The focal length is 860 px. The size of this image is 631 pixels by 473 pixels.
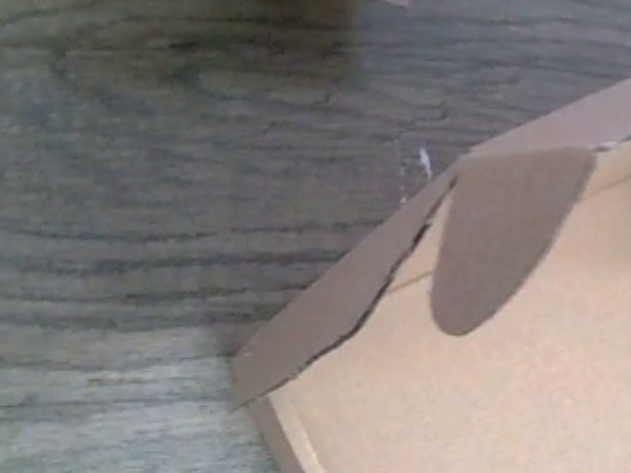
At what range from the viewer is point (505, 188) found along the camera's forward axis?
0.109 metres

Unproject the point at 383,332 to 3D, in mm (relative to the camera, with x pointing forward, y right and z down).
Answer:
(288, 23, 32)

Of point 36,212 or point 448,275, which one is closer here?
point 448,275

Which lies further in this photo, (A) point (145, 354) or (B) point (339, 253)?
(B) point (339, 253)

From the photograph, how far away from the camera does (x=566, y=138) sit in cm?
10.5

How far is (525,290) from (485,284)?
0.209 metres

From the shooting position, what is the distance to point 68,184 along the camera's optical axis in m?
0.268

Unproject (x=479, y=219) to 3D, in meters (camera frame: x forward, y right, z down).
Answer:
(0.113, 0.022, -0.002)

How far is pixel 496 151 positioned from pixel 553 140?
1.0cm

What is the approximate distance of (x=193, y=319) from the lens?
26.9 cm

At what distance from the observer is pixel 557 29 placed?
34.6 cm

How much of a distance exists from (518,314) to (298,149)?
0.324 ft

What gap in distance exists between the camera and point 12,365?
0.819 feet

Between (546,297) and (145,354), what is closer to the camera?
(145,354)

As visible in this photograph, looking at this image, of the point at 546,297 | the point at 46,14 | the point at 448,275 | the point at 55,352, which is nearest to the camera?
the point at 448,275

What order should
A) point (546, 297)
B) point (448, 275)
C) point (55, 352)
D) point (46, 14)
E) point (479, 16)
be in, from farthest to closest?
point (479, 16), point (546, 297), point (46, 14), point (55, 352), point (448, 275)

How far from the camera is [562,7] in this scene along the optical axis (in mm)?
350

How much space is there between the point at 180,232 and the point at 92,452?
0.072 m

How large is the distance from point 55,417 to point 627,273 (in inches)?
8.41

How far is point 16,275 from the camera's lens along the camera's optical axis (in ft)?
0.841

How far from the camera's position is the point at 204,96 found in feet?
0.950

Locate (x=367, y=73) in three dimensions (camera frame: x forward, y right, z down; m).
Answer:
(0.312, 0.019, -0.060)

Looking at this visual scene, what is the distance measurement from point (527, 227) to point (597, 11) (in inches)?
11.18
